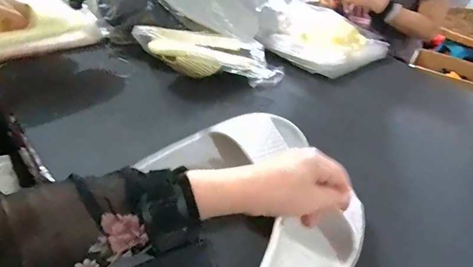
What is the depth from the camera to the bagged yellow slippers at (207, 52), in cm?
77.4
